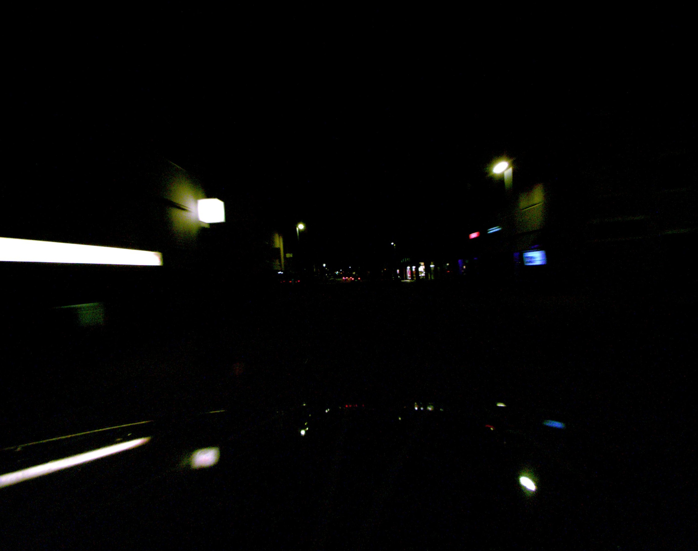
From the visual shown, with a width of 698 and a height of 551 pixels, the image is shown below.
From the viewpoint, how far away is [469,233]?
738 inches

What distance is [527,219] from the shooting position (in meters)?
12.3

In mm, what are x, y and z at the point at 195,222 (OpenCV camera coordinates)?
(-5729, -2067, 9091)

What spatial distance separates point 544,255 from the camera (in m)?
11.3

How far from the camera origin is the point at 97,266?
215 inches

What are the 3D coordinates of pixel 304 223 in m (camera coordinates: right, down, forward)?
(-8.61, -10.46, 46.47)

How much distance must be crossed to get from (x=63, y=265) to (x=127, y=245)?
1582mm

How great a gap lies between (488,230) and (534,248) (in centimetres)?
380

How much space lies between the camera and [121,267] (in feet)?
19.8

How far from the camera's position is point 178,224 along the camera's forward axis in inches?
321

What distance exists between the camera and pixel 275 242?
19.7 m

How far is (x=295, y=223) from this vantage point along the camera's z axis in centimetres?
3090

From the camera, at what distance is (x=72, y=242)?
201 centimetres

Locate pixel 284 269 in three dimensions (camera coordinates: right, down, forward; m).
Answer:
(-6.11, -0.82, 22.80)

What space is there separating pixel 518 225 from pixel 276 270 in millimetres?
16313
